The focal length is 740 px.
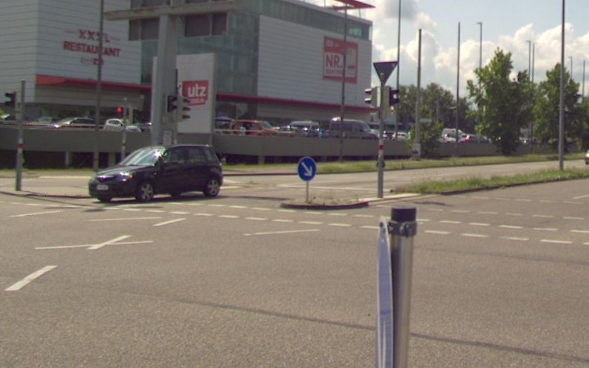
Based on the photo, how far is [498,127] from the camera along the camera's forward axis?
69227 mm

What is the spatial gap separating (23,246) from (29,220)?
3910mm

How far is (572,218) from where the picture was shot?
15824 millimetres

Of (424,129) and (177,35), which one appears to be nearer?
(177,35)

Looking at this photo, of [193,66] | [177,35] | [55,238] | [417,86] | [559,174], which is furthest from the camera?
[417,86]

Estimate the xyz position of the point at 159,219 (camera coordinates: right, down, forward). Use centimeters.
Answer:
(-255, 64, 1526)

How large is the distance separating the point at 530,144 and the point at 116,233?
217 feet

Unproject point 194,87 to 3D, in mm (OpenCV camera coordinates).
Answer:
(-5272, -5173, 41556)

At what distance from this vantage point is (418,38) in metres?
54.2

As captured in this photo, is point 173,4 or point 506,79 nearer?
point 173,4

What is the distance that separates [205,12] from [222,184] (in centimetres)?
560

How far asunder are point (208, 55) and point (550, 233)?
3018 centimetres

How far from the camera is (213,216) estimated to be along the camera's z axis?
53.1ft

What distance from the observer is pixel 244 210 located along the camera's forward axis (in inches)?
692

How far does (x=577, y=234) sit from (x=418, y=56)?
42995mm

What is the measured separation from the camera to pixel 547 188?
82.1ft

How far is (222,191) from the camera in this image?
896 inches

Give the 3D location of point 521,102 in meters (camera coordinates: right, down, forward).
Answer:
(22.19, -7.64, 69.56)

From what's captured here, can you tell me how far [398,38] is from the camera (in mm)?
63616

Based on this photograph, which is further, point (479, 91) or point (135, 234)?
point (479, 91)

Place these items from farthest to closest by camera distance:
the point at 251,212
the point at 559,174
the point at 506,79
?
the point at 506,79, the point at 559,174, the point at 251,212

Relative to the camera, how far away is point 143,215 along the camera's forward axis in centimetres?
1630

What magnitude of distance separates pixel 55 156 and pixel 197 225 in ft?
143
